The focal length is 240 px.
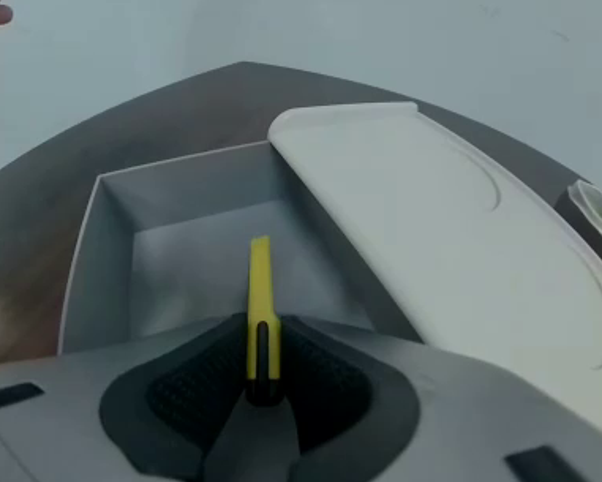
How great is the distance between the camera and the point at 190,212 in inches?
6.84

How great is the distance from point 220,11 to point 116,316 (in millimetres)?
836

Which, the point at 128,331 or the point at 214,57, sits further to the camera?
the point at 214,57

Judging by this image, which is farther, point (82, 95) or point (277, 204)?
point (82, 95)

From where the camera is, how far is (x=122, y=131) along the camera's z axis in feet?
0.91

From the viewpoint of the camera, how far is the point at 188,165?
0.14 m

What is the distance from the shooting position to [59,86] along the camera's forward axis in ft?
0.94

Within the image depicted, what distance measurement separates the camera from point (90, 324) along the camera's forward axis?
8.6 cm

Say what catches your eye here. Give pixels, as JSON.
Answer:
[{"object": "knife", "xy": [259, 304]}]

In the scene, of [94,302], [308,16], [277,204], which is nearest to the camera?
[94,302]

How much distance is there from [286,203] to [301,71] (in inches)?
21.84

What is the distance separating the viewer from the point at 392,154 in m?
0.15

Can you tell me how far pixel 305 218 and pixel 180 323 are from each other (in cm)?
11.9

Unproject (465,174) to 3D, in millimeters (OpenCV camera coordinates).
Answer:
(113, -40, 147)

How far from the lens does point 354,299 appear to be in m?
0.16

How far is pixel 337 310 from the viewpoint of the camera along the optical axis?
0.511 ft

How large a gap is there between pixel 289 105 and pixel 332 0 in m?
0.34

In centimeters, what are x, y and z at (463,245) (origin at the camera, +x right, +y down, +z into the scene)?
(8.0, 0.5, 11.1)
